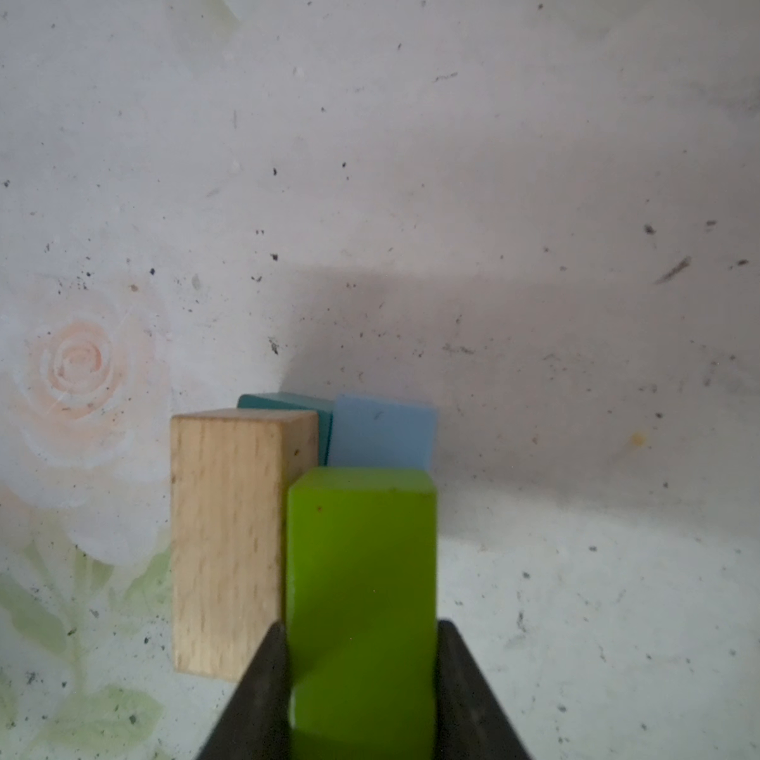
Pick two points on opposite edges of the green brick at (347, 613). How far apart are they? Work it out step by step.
Physical span ≈ 2.9 cm
Opposite edges: (285, 613), (435, 613)
Apparent span = 435 - 285 = 150 px
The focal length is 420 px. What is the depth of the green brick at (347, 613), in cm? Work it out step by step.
Distance = focal length * physical span / apparent span = 420 * 2.9 / 150 = 8.1 cm
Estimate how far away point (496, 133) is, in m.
0.141
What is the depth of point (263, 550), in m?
0.099
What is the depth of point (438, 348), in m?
0.147
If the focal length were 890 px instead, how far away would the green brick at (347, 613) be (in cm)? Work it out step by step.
Distance = focal length * physical span / apparent span = 890 * 2.9 / 150 = 17.2 cm
